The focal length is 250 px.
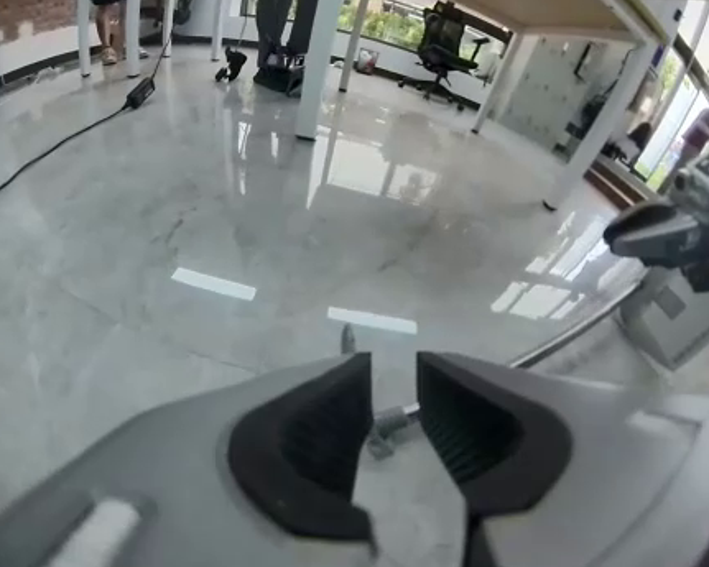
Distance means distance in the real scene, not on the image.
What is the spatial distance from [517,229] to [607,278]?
1.102ft

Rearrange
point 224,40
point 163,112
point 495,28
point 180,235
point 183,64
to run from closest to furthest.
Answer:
1. point 180,235
2. point 163,112
3. point 183,64
4. point 495,28
5. point 224,40

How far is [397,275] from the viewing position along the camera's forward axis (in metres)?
0.363

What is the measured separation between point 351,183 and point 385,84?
209.8 cm

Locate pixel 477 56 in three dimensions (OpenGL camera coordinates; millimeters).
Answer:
(1464, 2718, -1992)

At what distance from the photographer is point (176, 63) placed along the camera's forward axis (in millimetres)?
1050

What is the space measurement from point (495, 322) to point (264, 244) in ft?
1.179

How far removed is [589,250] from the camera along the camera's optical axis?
590 mm

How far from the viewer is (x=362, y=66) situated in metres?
1.975

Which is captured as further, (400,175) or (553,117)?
(553,117)

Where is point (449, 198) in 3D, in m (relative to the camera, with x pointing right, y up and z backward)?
(0.240, 0.212, -0.567)

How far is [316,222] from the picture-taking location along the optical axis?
0.398m

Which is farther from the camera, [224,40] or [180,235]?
[224,40]

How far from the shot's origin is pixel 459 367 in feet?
0.279

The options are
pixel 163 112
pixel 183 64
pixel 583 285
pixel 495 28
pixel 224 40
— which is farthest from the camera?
pixel 224 40

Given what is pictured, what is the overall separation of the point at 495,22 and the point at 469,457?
174.7cm

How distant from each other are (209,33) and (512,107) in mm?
3866

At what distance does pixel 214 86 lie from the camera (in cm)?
79.9

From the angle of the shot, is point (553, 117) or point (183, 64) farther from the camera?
point (553, 117)

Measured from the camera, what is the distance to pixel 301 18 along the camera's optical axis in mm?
764

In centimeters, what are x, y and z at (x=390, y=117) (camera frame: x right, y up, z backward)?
(15.6, 76.5, -97.3)

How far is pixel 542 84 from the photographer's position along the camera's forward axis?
5.467 ft

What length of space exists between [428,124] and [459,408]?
1.373 metres
